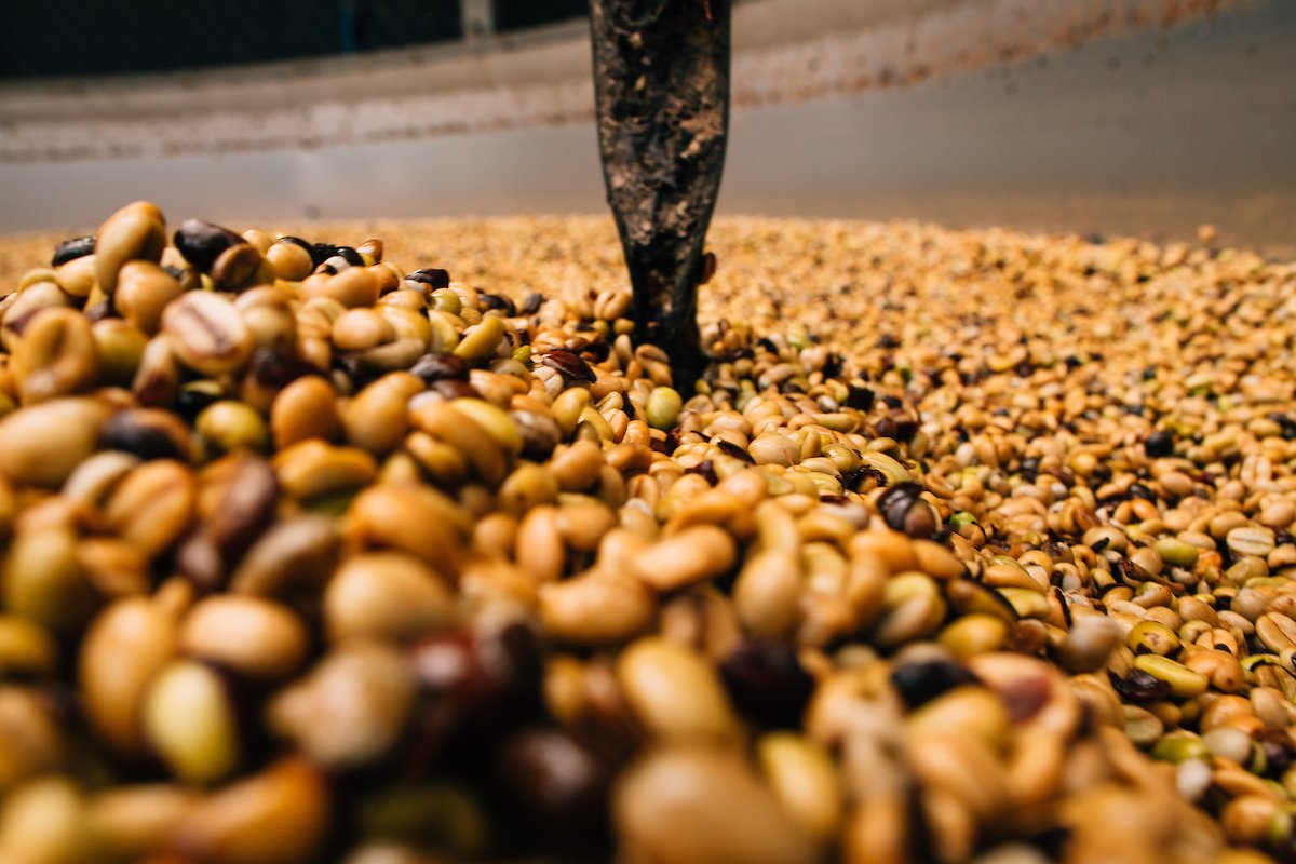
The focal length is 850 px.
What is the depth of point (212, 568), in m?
0.07
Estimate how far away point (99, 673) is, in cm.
6.7
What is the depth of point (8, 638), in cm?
6.7
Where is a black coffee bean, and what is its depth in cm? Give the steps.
Pixel: (553, 791)
Endpoints: (510, 739), (601, 846)
Size in pixels = sqrt((601 - 510)^2 + (846 - 739)^2) = 140 px
True size: about 1.1 cm
Distance from the camera = focal length * true size / size in pixels = 850 * 1.1 / 140 = 6.7 cm
